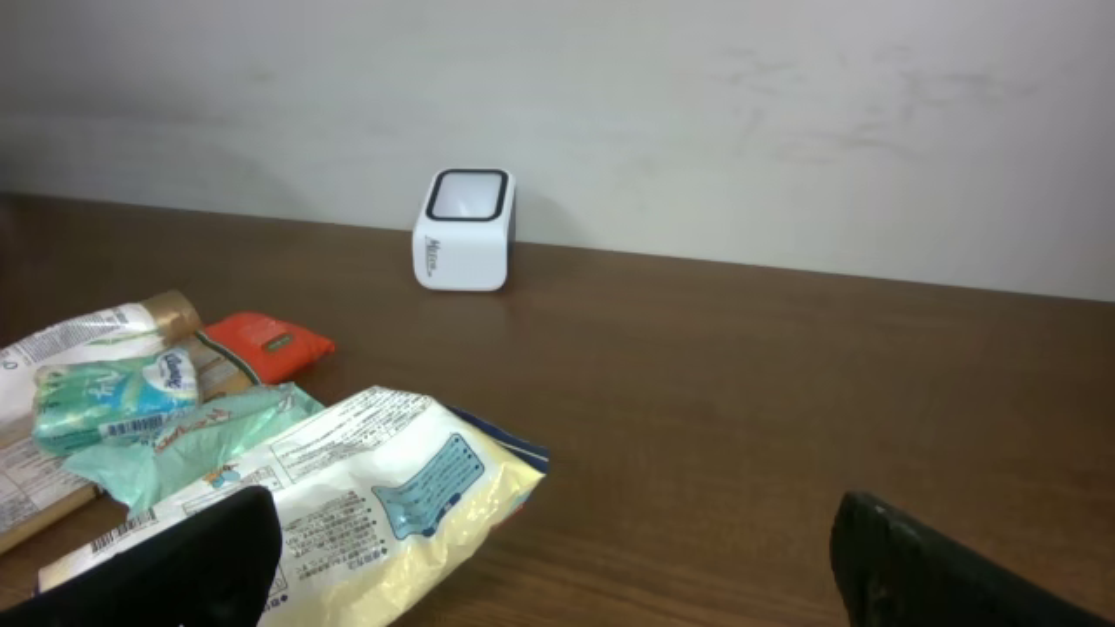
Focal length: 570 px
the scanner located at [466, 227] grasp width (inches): 3.7
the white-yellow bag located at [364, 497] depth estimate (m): 0.271
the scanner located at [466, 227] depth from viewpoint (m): 0.530
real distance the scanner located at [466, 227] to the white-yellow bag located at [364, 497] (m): 0.309
